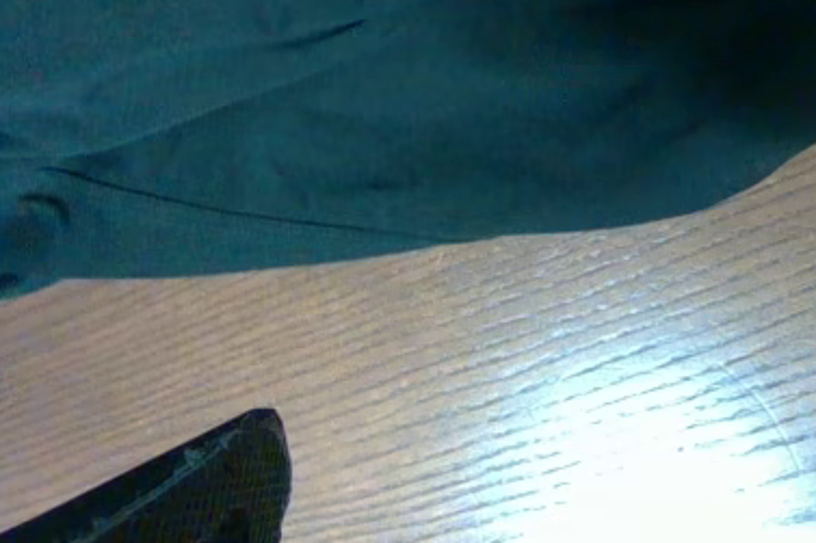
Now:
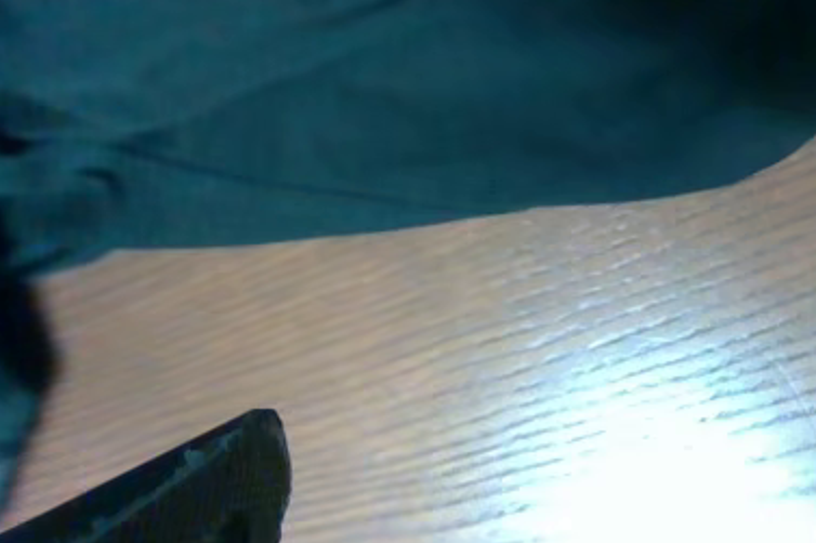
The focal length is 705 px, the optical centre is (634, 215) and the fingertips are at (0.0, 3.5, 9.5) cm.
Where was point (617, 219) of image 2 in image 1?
[590, 245]
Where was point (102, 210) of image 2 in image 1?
[48, 237]
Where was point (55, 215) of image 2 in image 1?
out of view
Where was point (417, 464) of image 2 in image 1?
[386, 499]
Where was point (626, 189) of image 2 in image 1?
[598, 215]
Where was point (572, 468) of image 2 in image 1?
[547, 500]
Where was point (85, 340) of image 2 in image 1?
[32, 374]
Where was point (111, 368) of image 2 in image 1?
[62, 404]
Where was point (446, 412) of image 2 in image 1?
[416, 444]
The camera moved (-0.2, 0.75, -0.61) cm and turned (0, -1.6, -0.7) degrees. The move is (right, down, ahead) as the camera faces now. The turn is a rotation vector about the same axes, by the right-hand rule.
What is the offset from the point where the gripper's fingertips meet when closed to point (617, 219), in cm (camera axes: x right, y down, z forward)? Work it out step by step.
Same point in image 1: (590, 245)
Lens distortion: small
Without the rotation = (590, 245) rotated by (0, 1.6, 0.7) degrees = (609, 245)
Disparity in y = 245 - 219 = 26 px
Pixels from centre = 245 - 215 = 30 px
Depth = (focal length * move down - pixels from centre * move ahead) / disparity = (705 * 0.75 - 30 * (-0.61)) / 26 = (528.75 - (-18.3)) / 26 = 547.05 / 26 = 21.0 cm
Right of the camera = (x - centre x) * depth / focal length = (617 - 634) * 21.0 / 705 = -0.5 cm
Down from the camera = (y - centre y) * depth / focal length = (219 - 215) * 21.0 / 705 = 0.1 cm
From the fingertips = (right, down, depth) - fingertips = (-0.5, 0.1, 21.0) - (0.0, 3.5, 9.5) = (-0.5, -3.4, 11.5) cm
If I closed now, would that point be between the fingertips? no
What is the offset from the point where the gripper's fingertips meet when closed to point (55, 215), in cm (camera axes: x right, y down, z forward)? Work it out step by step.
Same point in image 1: out of view, so can't triangulate
Estimated depth ~ 24.8 cm
Right of the camera ~ -20.7 cm
Down from the camera ~ 0.0 cm
From the fingertips = (right, down, depth) - fingertips = (-20.7, 0.0, 24.8) - (0.0, 3.5, 9.5) = (-20.7, -3.5, 15.3) cm
If I closed now, would that point be between the fingertips? no
